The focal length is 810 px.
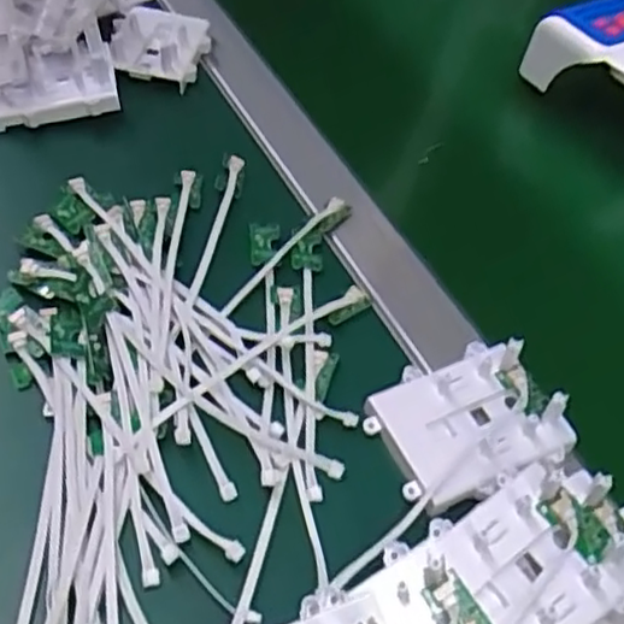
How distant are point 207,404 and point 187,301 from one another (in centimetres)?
6.1

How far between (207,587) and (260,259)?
18.0cm

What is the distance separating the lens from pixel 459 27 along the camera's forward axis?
996mm

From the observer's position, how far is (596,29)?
0.532 metres

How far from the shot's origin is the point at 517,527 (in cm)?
33.7

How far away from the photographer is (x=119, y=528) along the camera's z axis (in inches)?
13.52

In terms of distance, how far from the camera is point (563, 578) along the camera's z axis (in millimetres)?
327

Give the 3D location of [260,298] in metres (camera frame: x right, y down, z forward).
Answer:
(-0.027, -0.008, 0.423)

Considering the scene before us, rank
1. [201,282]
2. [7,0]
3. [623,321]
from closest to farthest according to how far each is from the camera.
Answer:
[201,282]
[7,0]
[623,321]

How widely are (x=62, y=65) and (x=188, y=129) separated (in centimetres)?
9.1

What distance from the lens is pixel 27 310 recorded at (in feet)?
1.295

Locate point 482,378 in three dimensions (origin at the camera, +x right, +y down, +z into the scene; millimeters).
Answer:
(82, 32, 397)

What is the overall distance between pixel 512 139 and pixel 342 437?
1.143 feet

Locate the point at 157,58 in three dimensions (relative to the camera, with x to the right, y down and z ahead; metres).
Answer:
(-0.105, -0.172, 0.532)

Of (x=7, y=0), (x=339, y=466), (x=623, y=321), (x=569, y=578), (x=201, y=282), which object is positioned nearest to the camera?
(x=569, y=578)

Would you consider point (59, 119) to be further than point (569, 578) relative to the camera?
Yes

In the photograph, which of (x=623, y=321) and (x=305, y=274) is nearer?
(x=305, y=274)

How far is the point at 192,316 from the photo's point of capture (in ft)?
1.332

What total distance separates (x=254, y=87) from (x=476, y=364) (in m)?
0.297

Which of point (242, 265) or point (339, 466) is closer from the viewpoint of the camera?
point (339, 466)

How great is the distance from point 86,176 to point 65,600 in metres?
0.244

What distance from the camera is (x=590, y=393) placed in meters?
0.646

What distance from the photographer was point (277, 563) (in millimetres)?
343
